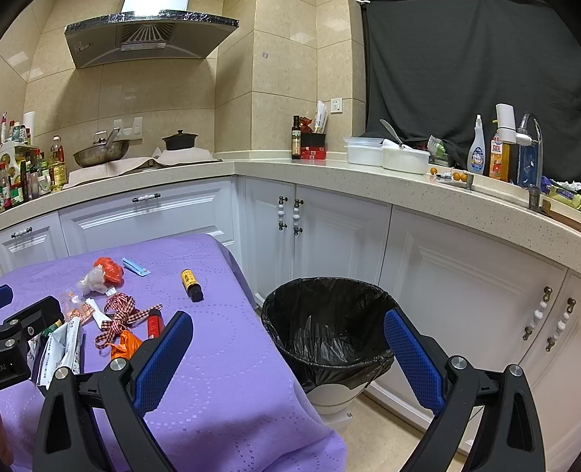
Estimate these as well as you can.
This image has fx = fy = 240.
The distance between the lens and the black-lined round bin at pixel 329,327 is 0.541 m.
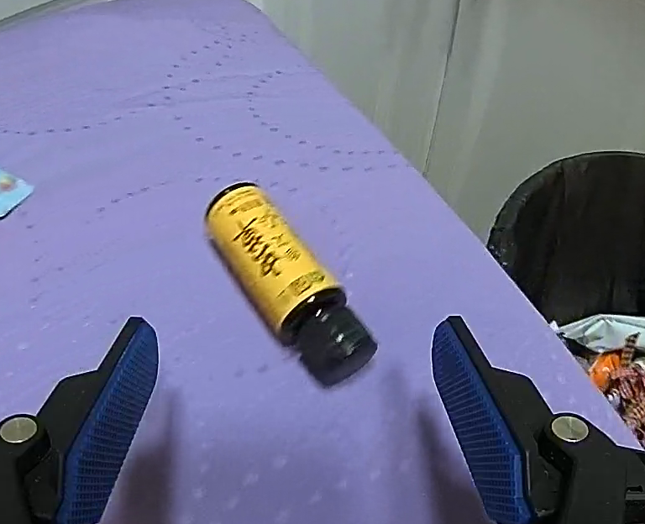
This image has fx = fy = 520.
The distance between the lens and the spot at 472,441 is 0.094 m.
